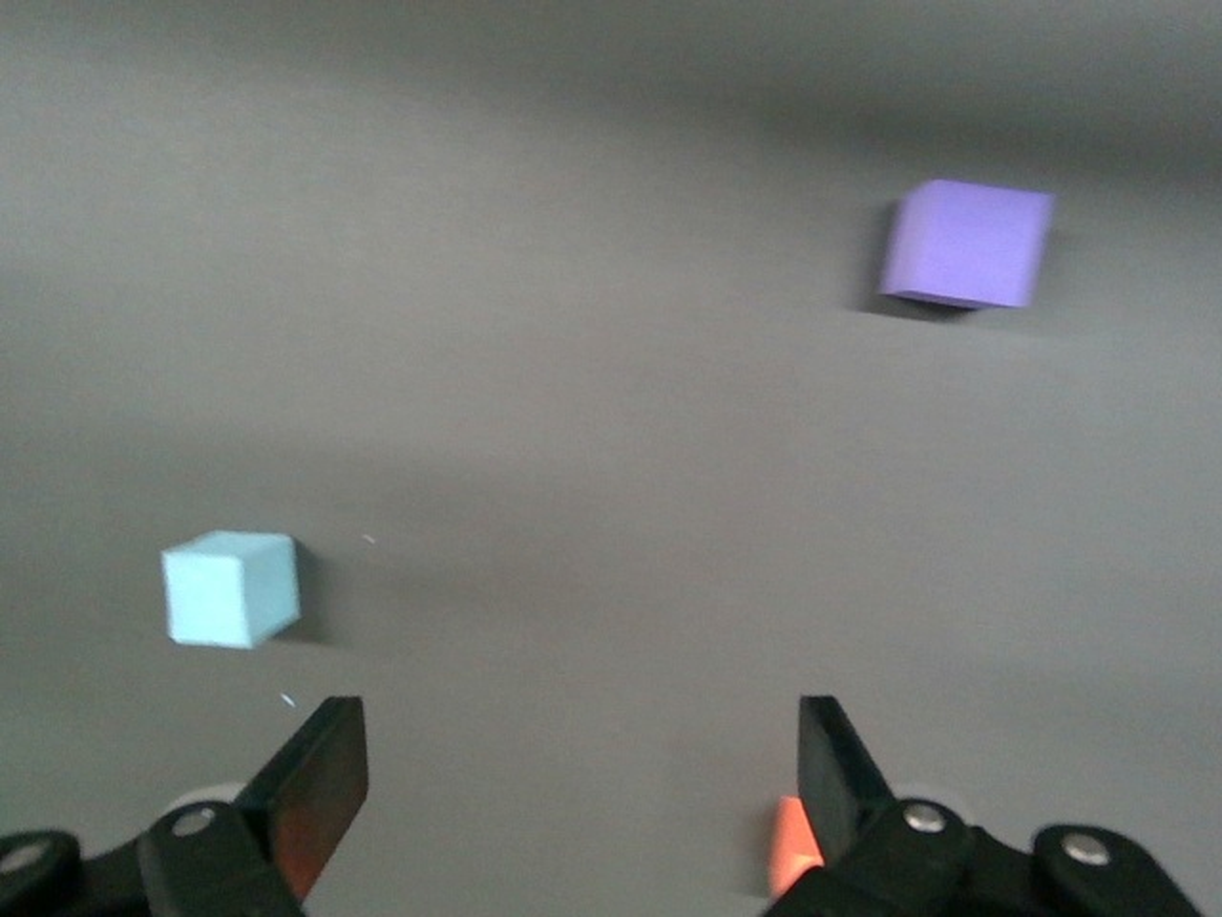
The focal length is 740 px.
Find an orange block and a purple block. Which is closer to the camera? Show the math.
Orange block: at (789, 845), depth ≈ 50.1 cm
Purple block: at (967, 243), depth ≈ 39.7 cm
Depths: 39.7 < 50.1
Closer: purple block
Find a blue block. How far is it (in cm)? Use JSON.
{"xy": [230, 589], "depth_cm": 48.5}
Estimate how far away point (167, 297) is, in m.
0.522
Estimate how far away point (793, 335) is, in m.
0.472
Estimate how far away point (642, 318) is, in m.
0.482
